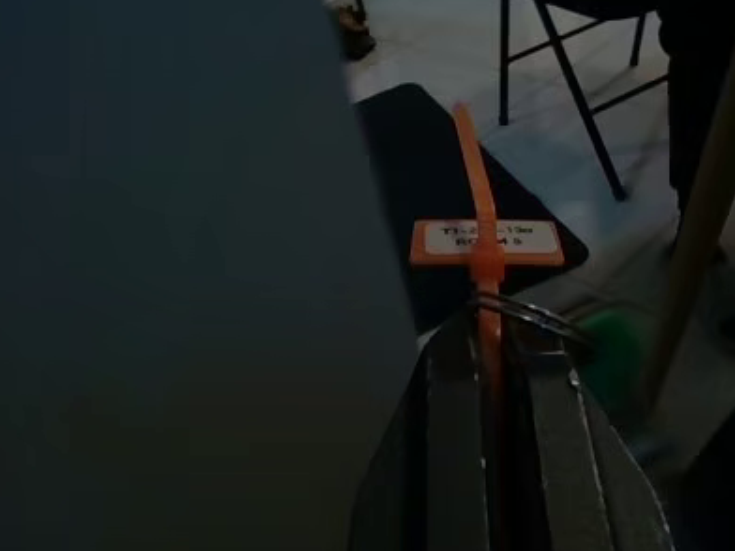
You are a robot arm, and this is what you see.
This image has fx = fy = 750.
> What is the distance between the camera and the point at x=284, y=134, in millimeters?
Approx. 375 millimeters.
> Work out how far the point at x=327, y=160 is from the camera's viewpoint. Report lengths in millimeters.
Approx. 400 millimeters.
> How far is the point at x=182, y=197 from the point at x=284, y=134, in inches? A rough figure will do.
Approx. 2 inches.
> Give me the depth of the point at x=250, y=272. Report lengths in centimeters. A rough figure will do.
Approx. 40 centimeters.
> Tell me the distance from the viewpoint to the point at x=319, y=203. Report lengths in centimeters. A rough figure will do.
Approx. 41 centimeters.
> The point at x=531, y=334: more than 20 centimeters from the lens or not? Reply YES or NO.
NO.
